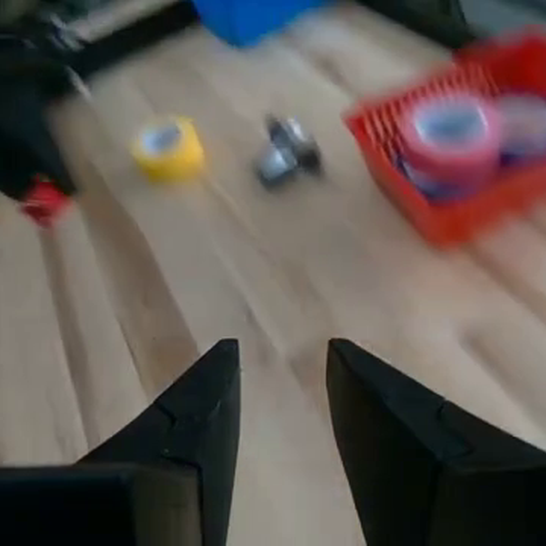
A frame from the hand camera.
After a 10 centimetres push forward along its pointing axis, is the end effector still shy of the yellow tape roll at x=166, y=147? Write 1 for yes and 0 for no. 1
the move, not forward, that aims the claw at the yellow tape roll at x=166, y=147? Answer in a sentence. You'd go 7.6 centimetres left and 0.7 centimetres up.
